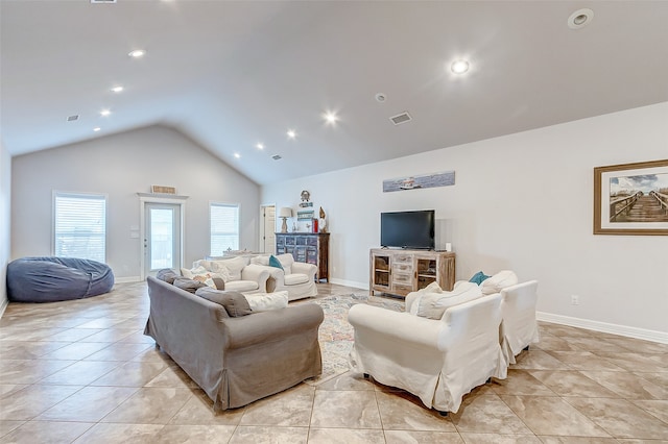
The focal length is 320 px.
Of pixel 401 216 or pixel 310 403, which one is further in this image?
pixel 401 216

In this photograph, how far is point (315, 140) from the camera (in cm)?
653

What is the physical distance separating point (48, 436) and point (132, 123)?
6.46m

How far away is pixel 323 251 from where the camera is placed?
7.55 m

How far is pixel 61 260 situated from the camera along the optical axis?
6238mm

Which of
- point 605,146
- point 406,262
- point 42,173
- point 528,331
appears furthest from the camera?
point 42,173

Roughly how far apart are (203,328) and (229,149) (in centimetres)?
658

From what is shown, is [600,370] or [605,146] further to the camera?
[605,146]

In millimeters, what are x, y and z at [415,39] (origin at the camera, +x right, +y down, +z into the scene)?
(923, -2064, 3645)

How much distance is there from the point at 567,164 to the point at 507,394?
3.29 meters

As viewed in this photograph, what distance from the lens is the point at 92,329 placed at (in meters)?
4.12

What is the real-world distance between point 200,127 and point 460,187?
5969 millimetres

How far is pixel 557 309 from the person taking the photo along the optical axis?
4.45 m

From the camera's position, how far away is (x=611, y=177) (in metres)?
4.03

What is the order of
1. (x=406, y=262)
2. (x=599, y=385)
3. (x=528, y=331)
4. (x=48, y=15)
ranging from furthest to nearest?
(x=406, y=262), (x=528, y=331), (x=599, y=385), (x=48, y=15)

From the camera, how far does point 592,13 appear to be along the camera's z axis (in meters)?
2.97

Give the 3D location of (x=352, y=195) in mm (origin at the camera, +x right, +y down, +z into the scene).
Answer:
(407, -594, 7215)

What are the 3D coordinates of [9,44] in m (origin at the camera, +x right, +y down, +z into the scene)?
(-2.49, -1.37, 2.49)

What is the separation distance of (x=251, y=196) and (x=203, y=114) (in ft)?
11.0

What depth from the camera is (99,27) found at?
269cm

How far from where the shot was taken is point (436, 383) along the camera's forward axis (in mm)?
2268

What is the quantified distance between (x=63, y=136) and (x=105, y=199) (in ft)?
5.93
